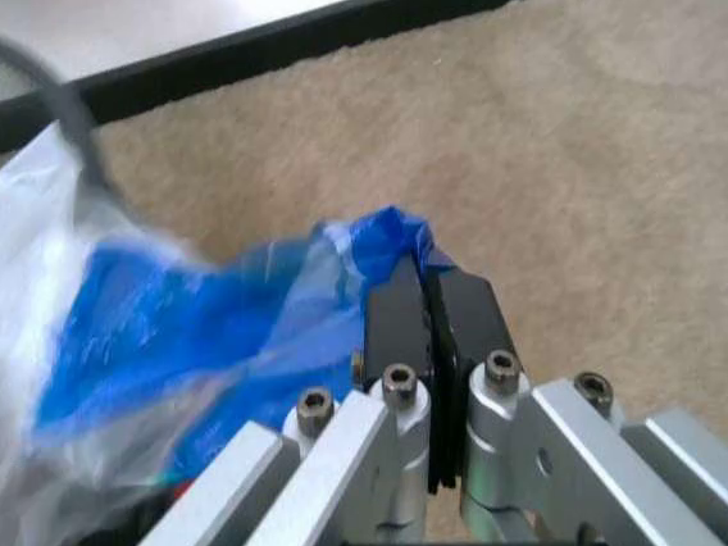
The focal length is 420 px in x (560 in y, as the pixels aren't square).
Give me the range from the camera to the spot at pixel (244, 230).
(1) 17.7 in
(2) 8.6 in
(1)
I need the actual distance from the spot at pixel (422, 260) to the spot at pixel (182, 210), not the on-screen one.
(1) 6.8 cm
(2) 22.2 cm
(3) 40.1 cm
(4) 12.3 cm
(3)
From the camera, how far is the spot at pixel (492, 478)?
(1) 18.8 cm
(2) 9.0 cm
(2)
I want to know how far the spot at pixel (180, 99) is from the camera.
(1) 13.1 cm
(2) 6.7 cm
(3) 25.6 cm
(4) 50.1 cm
(4)
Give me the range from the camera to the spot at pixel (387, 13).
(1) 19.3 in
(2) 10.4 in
(1)
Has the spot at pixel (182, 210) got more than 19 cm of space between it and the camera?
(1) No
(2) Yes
(2)
